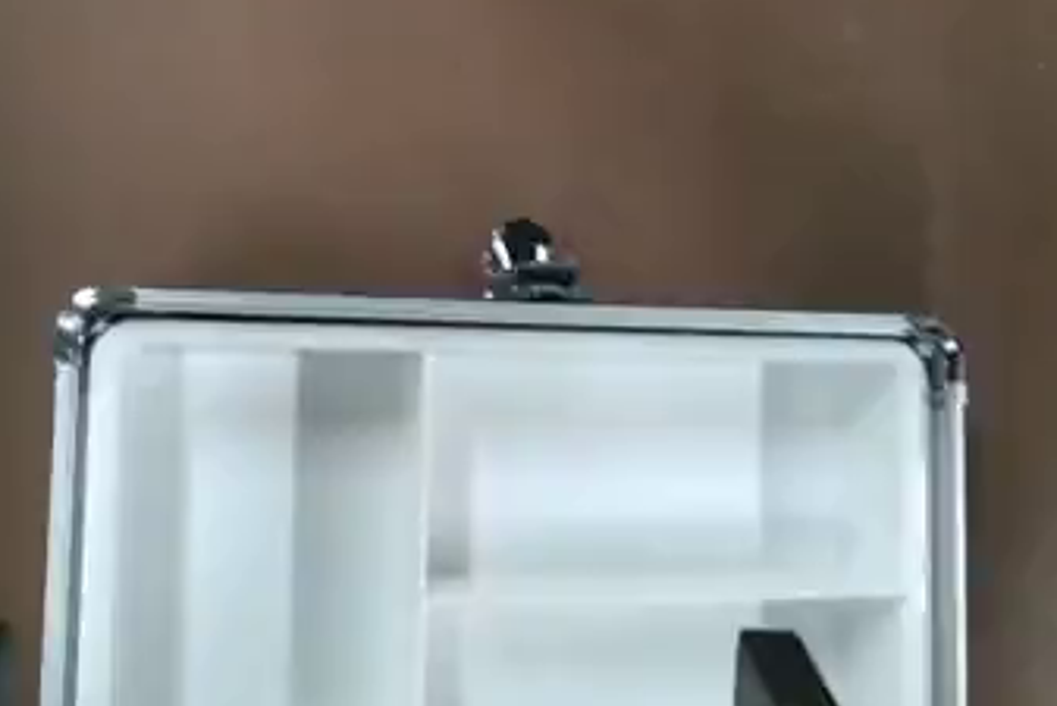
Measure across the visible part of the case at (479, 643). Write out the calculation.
Physical size: about 24.8 cm
Endpoints: (46, 634), (962, 653)
Size in the image = sqrt((962 - 46)^2 + (653 - 634)^2) = 916 px
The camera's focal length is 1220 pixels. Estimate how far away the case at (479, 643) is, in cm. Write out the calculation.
Depth = focal length * physical size / size in the image = 1220 * 24.8 / 916 = 33.0 cm
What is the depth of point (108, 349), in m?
0.310
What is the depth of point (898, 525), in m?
0.352
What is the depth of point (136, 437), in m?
0.333
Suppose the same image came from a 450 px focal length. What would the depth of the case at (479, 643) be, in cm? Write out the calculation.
Depth = focal length * physical size / size in the image = 450 * 24.8 / 916 = 12.2 cm
